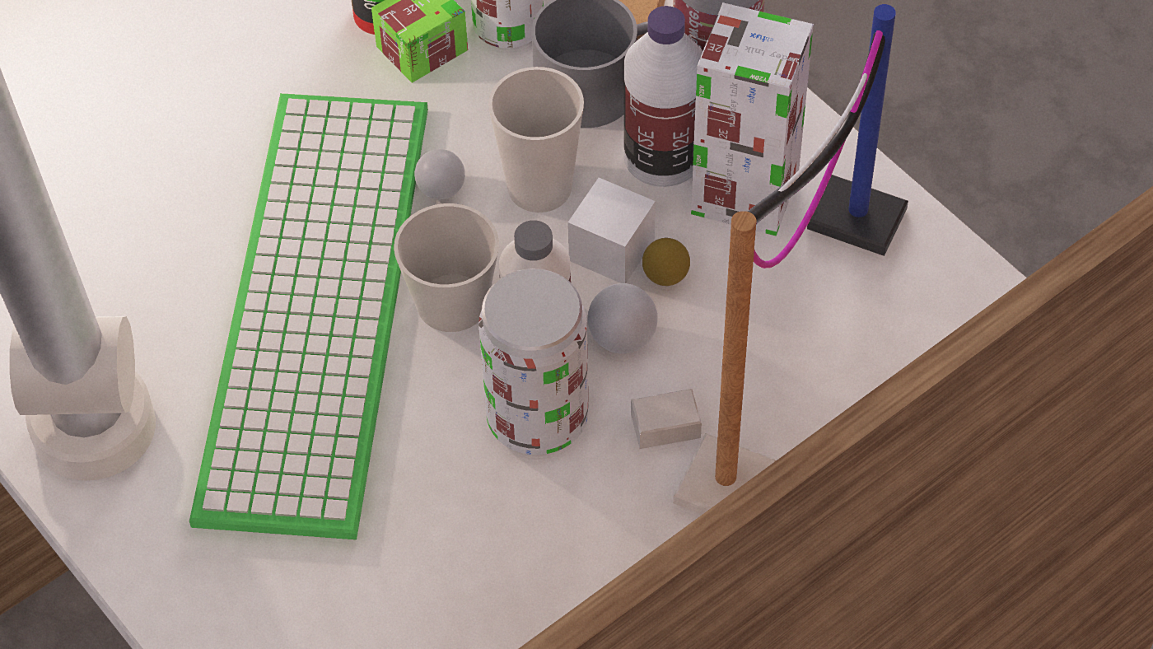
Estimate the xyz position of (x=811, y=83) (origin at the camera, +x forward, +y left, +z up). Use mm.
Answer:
(3347, -327, 335)

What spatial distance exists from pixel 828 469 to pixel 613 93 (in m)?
0.767

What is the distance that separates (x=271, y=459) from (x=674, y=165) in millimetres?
429

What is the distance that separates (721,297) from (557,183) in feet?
0.550

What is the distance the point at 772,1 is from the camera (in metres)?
3.437

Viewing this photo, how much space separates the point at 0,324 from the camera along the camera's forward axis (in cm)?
198.2

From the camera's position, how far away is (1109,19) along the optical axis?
340.8 centimetres

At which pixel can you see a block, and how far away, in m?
(665,418), 1.891 m

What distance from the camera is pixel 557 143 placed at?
1.955 meters

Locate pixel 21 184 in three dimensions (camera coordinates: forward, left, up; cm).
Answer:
(158.8, 36.7, 9.2)

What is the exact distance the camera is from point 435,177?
6.621 feet

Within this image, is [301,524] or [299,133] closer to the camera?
[301,524]

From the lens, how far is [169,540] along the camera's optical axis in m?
1.862

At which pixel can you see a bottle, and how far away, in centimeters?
(660, 100), 196.2 centimeters

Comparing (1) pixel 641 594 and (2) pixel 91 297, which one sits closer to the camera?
(1) pixel 641 594

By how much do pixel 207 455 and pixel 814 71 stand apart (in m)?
1.661

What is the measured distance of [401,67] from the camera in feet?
6.970

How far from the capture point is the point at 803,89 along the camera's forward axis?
6.385 ft
